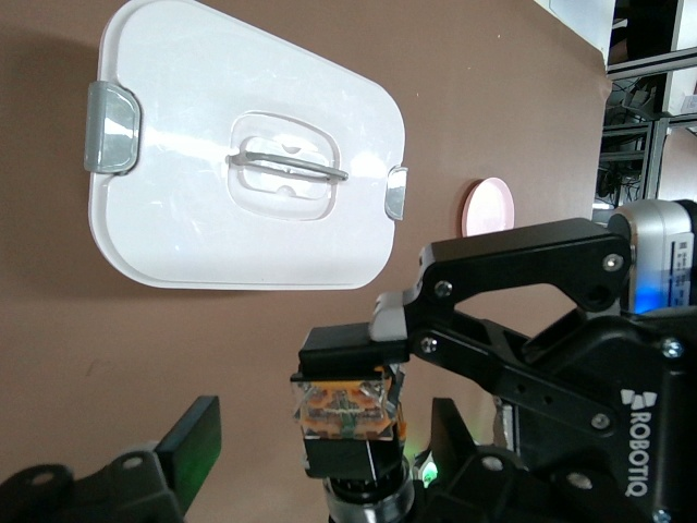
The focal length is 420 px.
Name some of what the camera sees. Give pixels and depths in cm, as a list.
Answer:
- orange switch [343,408]: 13.8 cm

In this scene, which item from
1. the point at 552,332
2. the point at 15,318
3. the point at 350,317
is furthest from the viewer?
the point at 350,317

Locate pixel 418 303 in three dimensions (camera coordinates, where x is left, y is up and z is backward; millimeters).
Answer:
(-21, -11, -131)

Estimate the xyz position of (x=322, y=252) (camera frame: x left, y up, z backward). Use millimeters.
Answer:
(31, 15, -446)

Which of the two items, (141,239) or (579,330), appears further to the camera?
(141,239)

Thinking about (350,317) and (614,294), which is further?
(350,317)

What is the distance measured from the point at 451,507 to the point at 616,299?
7.5 centimetres

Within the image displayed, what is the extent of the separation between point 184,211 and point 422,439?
28.30 inches

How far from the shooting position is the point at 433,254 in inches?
5.15

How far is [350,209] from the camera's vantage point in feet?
1.516

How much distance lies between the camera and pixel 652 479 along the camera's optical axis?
4.85 inches

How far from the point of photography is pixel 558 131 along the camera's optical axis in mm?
1068

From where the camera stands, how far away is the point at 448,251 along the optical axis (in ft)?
0.426

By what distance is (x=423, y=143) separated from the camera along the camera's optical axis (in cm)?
75.0

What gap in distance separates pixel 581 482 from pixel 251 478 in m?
0.607

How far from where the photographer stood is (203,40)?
1.121 ft

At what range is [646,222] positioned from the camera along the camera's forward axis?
0.184 metres

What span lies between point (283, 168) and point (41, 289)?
27.3cm
